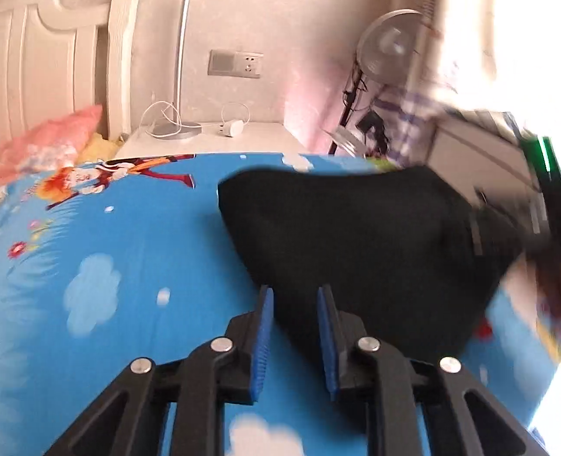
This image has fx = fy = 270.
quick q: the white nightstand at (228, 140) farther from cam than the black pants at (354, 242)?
Yes.
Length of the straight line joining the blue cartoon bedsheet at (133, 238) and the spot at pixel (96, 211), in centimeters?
Roughly 9.9 cm.
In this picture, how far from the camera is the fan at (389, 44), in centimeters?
About 63.4 cm from the camera.
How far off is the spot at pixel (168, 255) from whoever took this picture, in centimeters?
That's 27.2 cm.
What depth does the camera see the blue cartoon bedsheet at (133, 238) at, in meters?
It's 0.285 m away.
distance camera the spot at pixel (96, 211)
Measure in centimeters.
Close to 31.7 cm.
